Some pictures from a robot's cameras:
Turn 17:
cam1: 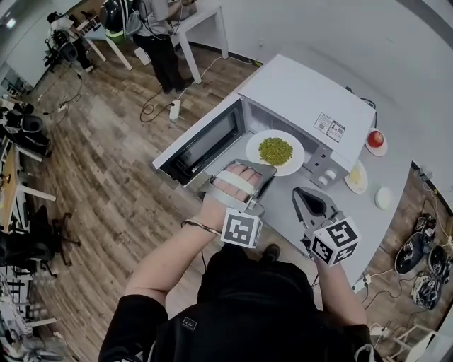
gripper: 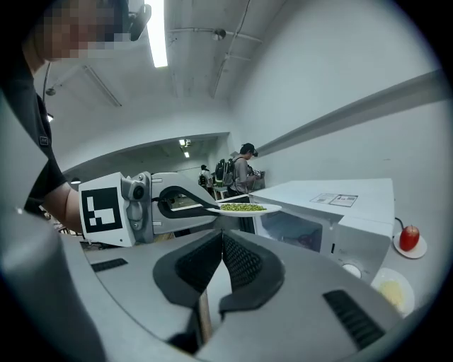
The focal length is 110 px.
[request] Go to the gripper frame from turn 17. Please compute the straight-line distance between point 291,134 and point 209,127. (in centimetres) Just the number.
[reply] 186
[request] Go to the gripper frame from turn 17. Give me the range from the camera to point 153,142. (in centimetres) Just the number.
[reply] 218
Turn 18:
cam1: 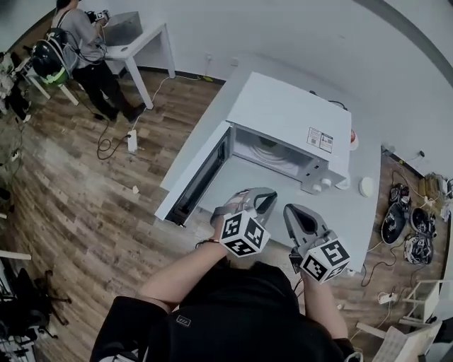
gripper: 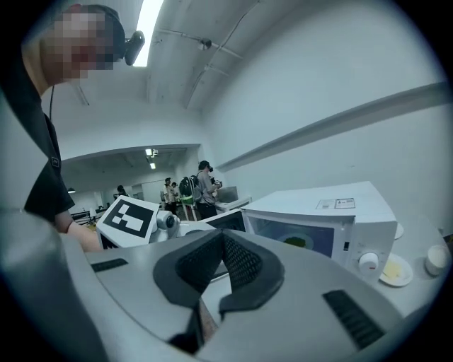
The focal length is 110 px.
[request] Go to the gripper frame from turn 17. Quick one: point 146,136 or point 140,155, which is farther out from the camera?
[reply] point 140,155
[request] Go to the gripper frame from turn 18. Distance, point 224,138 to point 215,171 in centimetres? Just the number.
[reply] 86
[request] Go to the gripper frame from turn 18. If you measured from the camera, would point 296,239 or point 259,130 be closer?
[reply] point 296,239
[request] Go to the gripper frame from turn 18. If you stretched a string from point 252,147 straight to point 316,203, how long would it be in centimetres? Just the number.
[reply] 146
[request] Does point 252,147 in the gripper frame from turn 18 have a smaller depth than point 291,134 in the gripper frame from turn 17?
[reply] no
